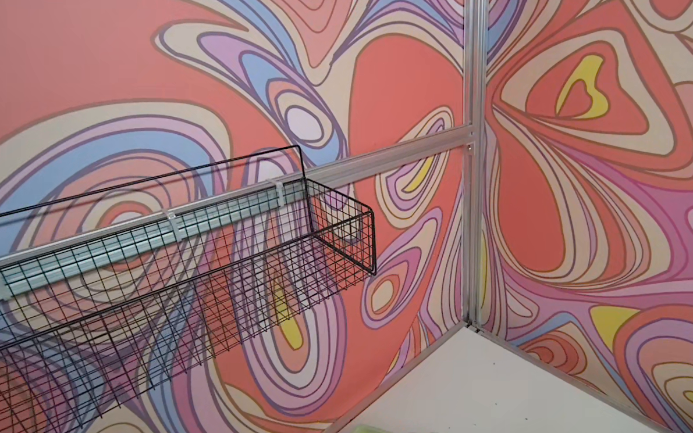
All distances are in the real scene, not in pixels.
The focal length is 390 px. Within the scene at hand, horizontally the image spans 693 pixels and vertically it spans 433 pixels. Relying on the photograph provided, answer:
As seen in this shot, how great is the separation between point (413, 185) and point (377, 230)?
114 mm

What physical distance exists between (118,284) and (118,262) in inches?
1.02

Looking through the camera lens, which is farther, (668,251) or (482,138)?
(482,138)

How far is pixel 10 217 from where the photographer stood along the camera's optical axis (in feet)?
1.517

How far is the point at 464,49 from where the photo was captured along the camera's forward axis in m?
0.753

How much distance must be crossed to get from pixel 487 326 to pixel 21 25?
0.945 meters

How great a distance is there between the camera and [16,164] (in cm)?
45.6

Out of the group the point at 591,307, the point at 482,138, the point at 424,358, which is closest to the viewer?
the point at 591,307

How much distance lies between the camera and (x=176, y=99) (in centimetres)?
52.2

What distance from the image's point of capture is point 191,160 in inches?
21.43

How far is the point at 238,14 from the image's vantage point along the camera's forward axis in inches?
21.19

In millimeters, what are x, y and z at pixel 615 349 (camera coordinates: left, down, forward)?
(-532, 247, 675)

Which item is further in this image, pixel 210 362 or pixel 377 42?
pixel 377 42

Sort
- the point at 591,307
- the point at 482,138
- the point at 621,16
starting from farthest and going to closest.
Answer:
1. the point at 482,138
2. the point at 591,307
3. the point at 621,16

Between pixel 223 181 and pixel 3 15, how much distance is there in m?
0.236

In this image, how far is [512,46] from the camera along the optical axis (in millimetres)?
694

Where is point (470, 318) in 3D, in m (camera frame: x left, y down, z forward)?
(-0.329, 0.251, 0.968)

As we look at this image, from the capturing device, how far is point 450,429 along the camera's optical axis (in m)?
0.679

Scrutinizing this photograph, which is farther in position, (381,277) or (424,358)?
(424,358)

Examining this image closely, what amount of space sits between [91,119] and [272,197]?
7.83 inches

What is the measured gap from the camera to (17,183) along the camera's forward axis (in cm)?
45.9

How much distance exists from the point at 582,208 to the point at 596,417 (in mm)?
366

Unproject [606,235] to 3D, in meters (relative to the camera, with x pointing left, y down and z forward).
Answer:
(-0.472, 0.030, 0.631)
